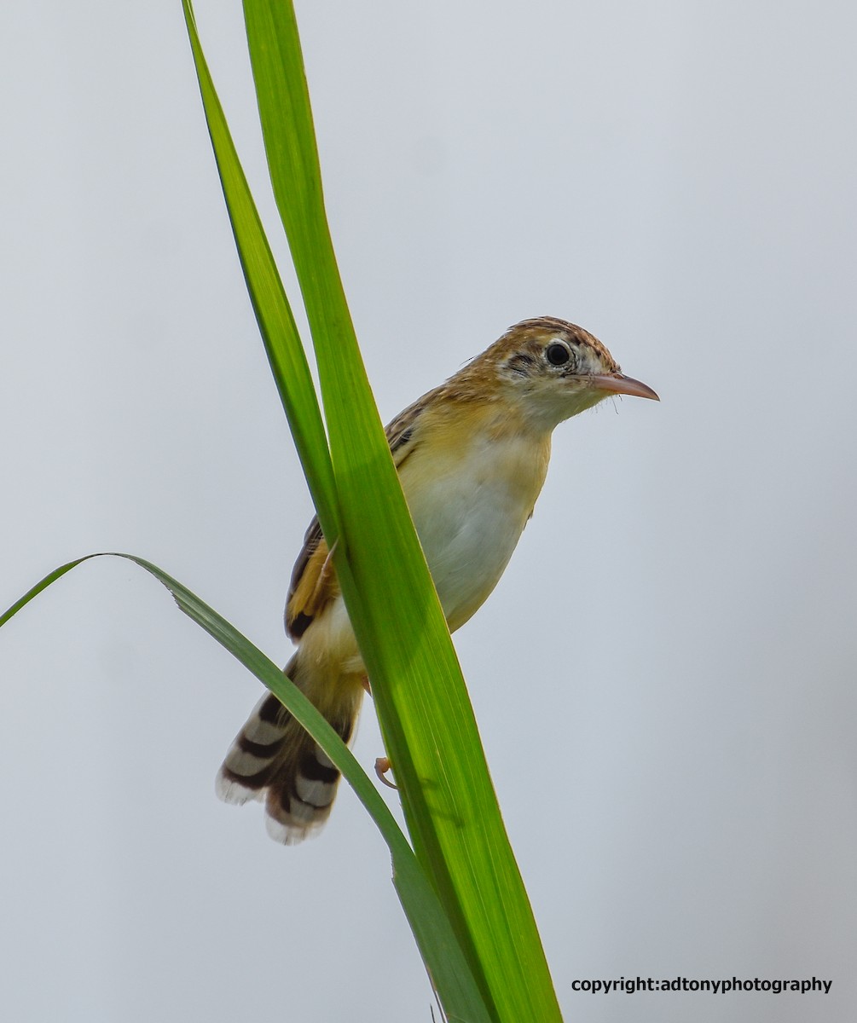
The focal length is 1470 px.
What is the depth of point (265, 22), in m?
0.15
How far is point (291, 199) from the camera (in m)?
0.15
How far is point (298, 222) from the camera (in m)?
0.15
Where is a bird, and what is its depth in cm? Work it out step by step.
Pixel: (453, 525)
Edges: (249, 799), (571, 324)
Apparent size = √((571 − 249)² + (799 − 324)²) = 574 px
Physical size ≈ 9.3 cm
Depth = focal length × physical size ÷ apparent size = 1470 × 9.3 ÷ 574 = 23.8 cm
